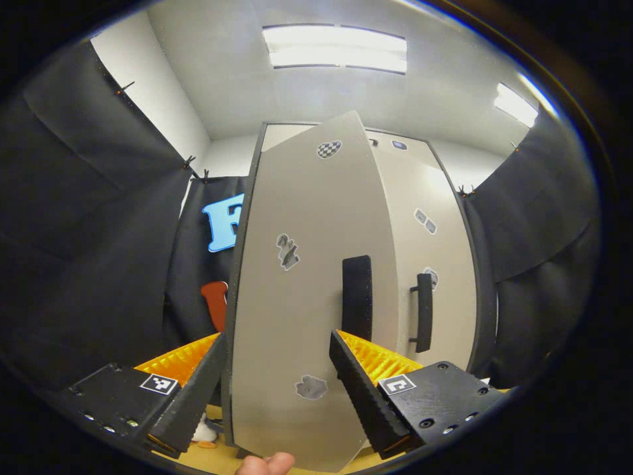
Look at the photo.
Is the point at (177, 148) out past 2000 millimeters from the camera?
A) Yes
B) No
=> B
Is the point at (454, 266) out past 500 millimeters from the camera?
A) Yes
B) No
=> B
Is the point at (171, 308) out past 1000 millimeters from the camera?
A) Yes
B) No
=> B
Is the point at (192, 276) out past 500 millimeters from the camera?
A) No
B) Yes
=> B
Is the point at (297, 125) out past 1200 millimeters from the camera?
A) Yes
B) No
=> B
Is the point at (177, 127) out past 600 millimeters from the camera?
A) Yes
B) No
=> A
